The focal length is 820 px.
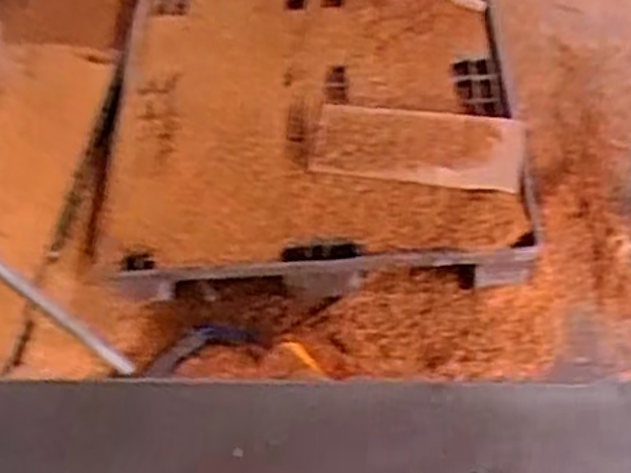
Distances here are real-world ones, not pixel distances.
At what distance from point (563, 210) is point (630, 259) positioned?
163mm

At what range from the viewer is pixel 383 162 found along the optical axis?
5.242ft

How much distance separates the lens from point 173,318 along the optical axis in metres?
1.60

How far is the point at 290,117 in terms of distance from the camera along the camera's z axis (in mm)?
1704

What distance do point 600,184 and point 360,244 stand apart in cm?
58.5

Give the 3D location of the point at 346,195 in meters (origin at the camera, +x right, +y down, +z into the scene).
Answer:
(0.060, -0.078, 1.561)

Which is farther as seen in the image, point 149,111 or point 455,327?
point 149,111

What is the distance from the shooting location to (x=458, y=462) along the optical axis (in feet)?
1.75

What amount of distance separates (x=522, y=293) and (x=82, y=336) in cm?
80.9

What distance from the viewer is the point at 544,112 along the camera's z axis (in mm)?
1834

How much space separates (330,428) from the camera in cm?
54.6

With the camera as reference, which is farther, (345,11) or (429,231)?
(345,11)

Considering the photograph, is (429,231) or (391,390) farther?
(429,231)

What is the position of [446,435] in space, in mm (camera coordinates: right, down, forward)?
(86, 131, 541)

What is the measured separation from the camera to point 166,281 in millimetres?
1569

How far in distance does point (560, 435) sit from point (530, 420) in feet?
0.07

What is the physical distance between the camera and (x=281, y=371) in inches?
57.73

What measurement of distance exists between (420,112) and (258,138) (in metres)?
0.33

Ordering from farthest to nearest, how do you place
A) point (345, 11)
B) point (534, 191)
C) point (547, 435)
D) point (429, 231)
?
point (345, 11)
point (534, 191)
point (429, 231)
point (547, 435)

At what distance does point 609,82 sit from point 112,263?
117.8cm

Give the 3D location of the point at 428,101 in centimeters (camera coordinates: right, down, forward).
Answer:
(23.3, -27.8, 166.8)

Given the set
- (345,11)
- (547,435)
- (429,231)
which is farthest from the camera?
(345,11)

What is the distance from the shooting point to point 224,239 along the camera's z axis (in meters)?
1.52
